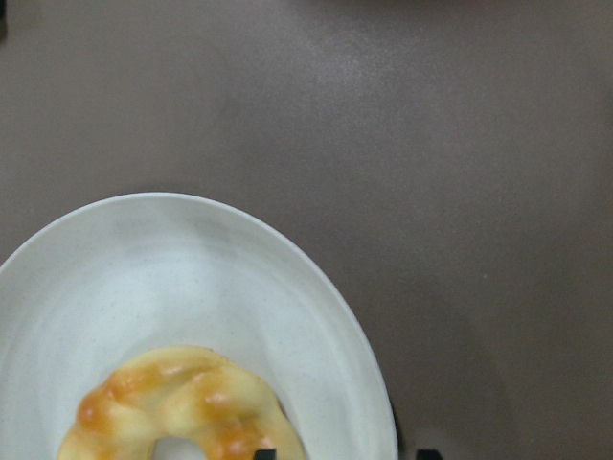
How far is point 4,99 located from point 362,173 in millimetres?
203

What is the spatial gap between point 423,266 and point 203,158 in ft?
0.366

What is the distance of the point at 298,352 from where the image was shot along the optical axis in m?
0.184

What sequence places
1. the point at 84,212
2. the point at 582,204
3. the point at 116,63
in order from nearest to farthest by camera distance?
the point at 582,204, the point at 84,212, the point at 116,63

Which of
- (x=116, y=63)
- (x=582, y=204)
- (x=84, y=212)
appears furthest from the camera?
(x=116, y=63)

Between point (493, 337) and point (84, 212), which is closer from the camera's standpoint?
point (493, 337)

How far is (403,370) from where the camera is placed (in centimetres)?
17.7

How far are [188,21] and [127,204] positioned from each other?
0.097 m

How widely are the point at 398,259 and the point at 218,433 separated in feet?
0.326

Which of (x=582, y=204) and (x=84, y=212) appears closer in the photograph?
(x=582, y=204)

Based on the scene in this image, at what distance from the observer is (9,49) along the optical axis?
246 mm

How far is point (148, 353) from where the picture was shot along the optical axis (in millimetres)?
191

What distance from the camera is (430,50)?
0.190 m

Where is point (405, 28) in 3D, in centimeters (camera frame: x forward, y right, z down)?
(19.4, 4.3, -8.8)

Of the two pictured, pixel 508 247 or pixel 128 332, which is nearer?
pixel 508 247

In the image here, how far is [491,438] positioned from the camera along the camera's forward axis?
166mm

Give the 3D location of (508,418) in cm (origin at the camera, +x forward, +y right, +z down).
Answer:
(16.6, 7.5, 7.1)

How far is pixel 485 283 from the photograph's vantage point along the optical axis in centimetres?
17.4

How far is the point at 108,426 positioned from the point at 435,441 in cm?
13.0

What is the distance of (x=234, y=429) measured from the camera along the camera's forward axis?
0.567 feet

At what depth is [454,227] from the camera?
0.179 meters

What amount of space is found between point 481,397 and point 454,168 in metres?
0.090

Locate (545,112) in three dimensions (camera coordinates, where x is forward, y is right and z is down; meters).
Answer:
(0.176, 0.095, -0.046)
